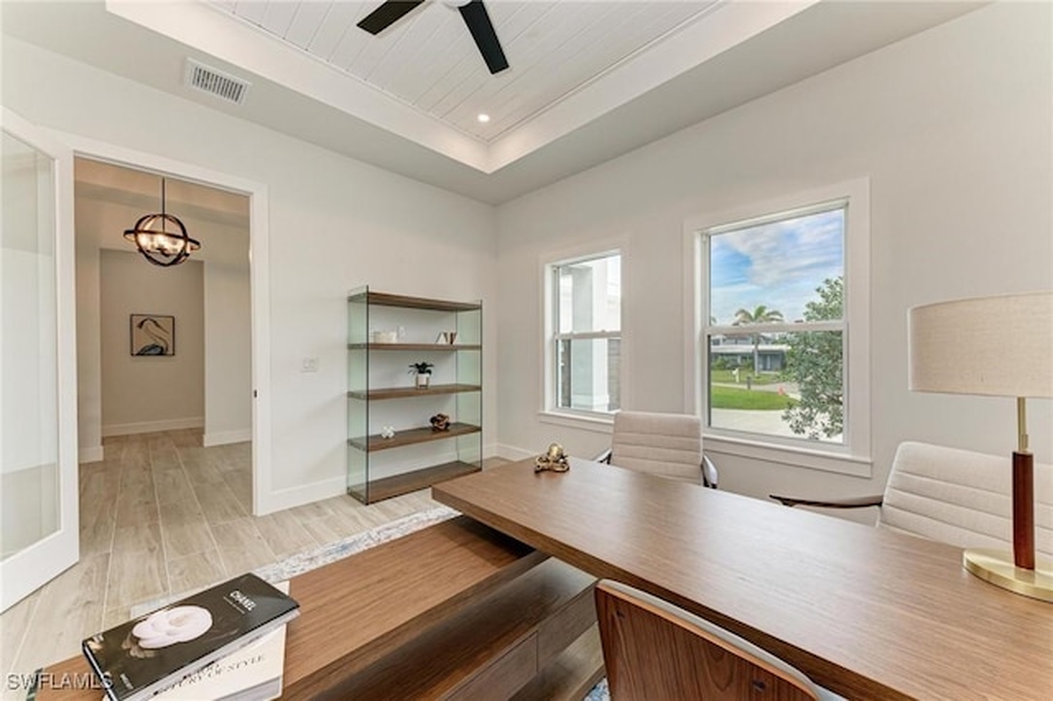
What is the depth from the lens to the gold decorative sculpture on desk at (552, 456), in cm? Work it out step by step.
Edge pixels: (534, 463), (569, 463)
Real size across the line of sight ≈ 17.5 cm
Size in pixels = 569 - 534 = 35 px
Focal length ≈ 420 px
Distance from the camera = focal length * real size / size in pixels = 420 * 17.5 / 35 = 210.0 cm
